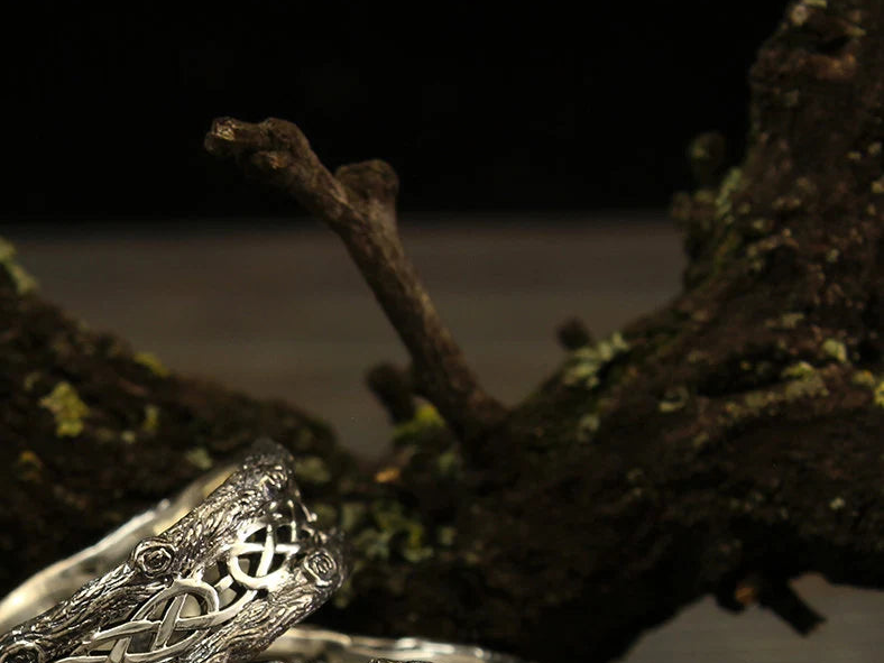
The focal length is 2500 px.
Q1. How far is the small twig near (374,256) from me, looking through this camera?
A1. 139 mm.

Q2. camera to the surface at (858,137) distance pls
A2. 145 mm.

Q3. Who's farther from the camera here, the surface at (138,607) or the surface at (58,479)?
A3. The surface at (58,479).

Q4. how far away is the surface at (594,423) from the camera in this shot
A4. 148 mm.

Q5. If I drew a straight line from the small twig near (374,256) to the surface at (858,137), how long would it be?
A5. 30 mm.

